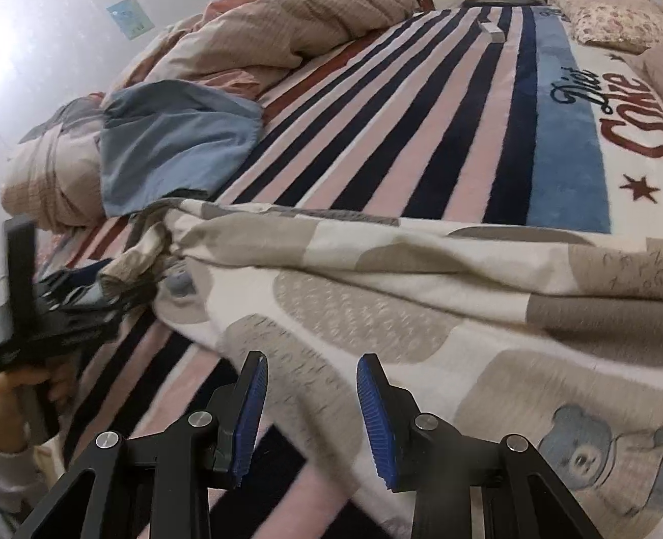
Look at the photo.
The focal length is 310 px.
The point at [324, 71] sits 593 mm from the camera.
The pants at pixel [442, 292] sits 162 mm from the camera.
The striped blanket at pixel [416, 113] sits 326 mm from the camera.
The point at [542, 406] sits 103 mm from the camera.
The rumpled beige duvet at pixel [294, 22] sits 564 mm from the camera.
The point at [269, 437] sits 157 mm from the camera.
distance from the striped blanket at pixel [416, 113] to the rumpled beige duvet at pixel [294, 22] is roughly 498 mm
